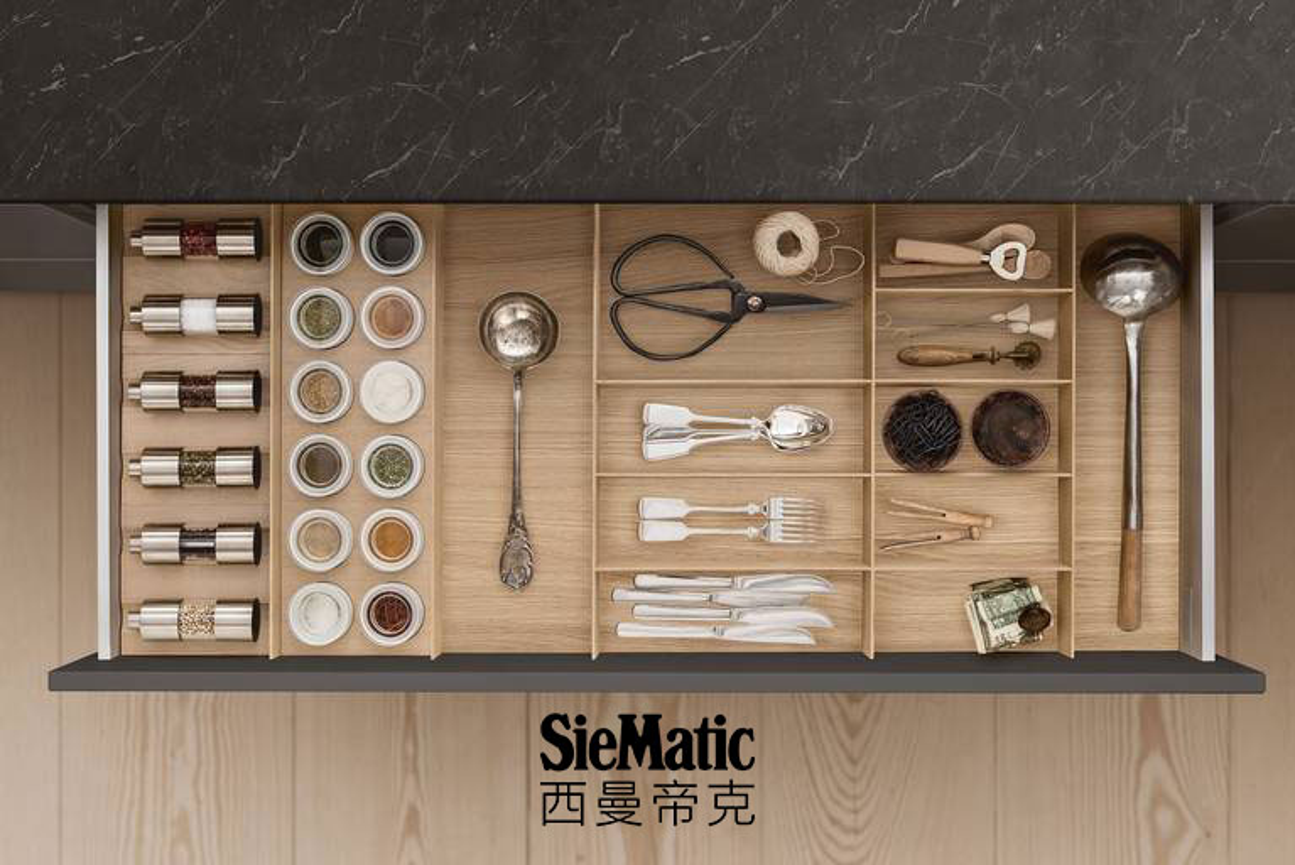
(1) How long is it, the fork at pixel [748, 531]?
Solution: 0.2 m
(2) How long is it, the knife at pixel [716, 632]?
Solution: 0.2 m
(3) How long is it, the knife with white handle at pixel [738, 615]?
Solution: 0.2 m
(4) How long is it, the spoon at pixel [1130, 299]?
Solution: 0.4 m
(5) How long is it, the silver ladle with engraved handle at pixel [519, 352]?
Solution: 0.3 m
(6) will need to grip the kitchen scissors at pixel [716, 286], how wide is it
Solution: 0.1 m
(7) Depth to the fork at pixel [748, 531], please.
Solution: 1.5 m
